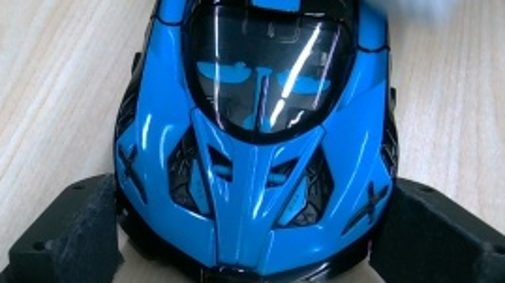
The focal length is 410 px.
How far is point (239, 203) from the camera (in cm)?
8.1
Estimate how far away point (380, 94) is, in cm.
8.4
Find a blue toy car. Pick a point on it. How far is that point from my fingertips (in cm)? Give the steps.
Where the fingertips would meet: pixel (245, 201), depth ≈ 11.4 cm
Blue toy car: pixel (256, 141), depth ≈ 8.2 cm
Forward = object depth - fingertip depth = 8.2 - 11.4 = -3.2 cm
Right of the fingertips ≈ 0.0 cm
Down from the fingertips ≈ -1.4 cm
Distance = sqrt(forward^2 + right^2 + down^2) = sqrt((-3.2)^2 + 0.0^2 + (-1.4)^2) = 3.5 cm
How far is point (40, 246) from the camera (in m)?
0.064
